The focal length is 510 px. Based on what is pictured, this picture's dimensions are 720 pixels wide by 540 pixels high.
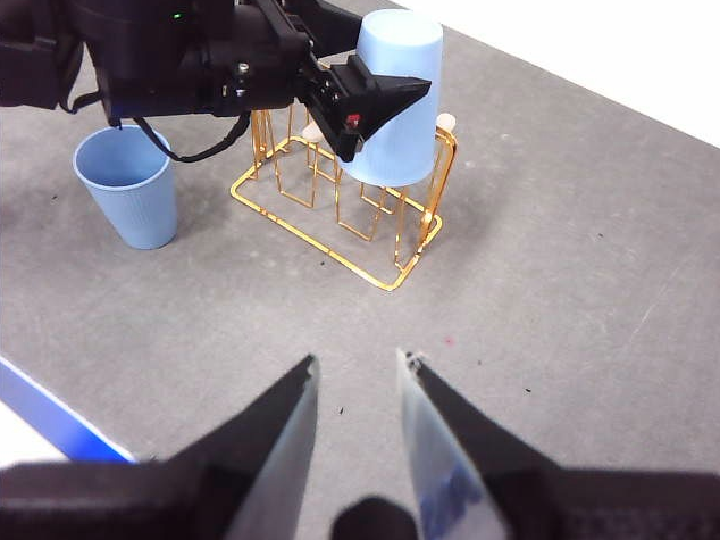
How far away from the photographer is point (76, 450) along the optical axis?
42.9 centimetres

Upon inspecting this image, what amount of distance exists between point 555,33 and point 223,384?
27.06 inches

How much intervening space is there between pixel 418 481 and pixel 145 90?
0.897 feet

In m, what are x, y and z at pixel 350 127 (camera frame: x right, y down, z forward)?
(-0.006, -0.093, 0.333)

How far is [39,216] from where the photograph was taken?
54.3 cm

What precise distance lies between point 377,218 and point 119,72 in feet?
1.066

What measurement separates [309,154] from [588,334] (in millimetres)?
387

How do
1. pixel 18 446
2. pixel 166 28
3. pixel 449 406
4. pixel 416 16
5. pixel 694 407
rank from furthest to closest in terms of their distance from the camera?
1. pixel 694 407
2. pixel 18 446
3. pixel 416 16
4. pixel 166 28
5. pixel 449 406

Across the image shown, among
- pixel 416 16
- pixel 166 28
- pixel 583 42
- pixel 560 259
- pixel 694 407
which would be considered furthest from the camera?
pixel 583 42

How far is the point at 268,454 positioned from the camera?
0.082 m

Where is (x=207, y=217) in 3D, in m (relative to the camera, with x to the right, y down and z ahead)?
(-0.169, -0.058, 0.570)

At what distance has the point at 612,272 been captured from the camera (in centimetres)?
59.4

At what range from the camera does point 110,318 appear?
1.611 ft

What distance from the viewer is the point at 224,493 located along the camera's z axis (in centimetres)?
6.2

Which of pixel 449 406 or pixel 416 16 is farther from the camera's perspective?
pixel 416 16

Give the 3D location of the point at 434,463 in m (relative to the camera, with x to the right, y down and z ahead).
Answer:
(0.014, 0.037, 0.098)

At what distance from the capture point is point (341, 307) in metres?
0.528

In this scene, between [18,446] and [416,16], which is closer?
[416,16]

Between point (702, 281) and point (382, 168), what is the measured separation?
443mm

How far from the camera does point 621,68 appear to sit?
74.8cm

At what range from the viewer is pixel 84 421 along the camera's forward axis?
44.0 cm

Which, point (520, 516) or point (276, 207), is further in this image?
point (276, 207)

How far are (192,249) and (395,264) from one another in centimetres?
21.8
